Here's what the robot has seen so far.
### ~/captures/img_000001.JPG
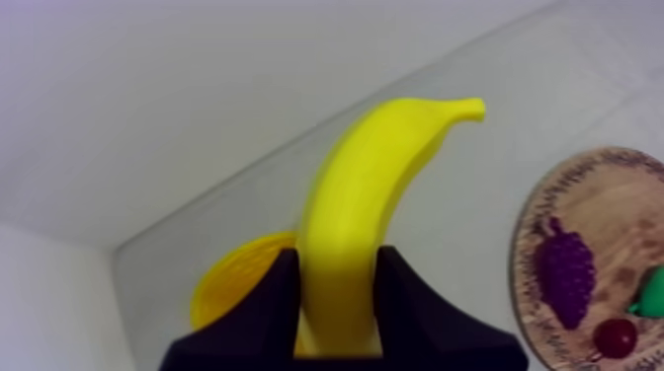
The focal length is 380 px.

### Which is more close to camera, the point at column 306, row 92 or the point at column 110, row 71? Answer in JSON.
{"answer": "point at column 110, row 71"}

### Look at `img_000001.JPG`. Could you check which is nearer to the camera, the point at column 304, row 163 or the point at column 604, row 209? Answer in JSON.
{"answer": "point at column 604, row 209"}

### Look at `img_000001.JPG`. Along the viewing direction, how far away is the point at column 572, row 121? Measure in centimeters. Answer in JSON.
{"answer_cm": 46.4}

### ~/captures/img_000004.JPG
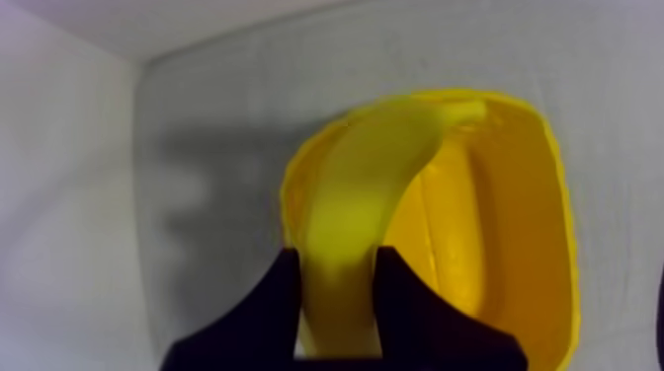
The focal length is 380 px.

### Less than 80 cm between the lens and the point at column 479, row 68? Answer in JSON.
{"answer": true}

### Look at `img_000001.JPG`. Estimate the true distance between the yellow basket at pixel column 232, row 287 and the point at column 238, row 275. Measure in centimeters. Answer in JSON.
{"answer_cm": 2.1}

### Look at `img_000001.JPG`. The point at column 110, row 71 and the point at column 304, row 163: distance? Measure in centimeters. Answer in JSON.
{"answer_cm": 30.3}

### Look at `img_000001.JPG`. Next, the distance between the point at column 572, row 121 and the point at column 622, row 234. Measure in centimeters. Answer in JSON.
{"answer_cm": 17.6}

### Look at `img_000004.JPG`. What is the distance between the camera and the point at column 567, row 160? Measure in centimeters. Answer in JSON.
{"answer_cm": 31.3}

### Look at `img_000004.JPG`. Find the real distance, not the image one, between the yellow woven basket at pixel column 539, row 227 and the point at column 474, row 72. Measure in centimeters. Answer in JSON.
{"answer_cm": 16.6}

